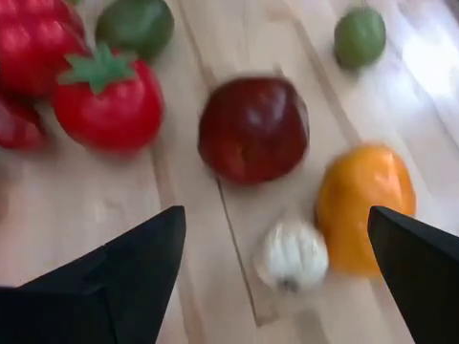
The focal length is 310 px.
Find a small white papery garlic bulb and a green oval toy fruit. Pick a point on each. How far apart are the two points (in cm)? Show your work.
Small white papery garlic bulb: at (290, 262), depth ≈ 18.2 cm
Green oval toy fruit: at (360, 33), depth ≈ 28.1 cm
Difference across the image ≈ 19.3 cm
Depth difference = 28.1 - 18.2 = 9.9 cm
Total distance = sqrt(difference across the image^2 + depth difference^2) = sqrt(19.3^2 + 9.9^2) = 21.7 cm
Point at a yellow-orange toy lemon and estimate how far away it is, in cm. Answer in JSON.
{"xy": [366, 180], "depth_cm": 19.0}
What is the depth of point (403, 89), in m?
0.31
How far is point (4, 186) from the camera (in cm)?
21.1
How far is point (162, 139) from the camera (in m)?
0.24
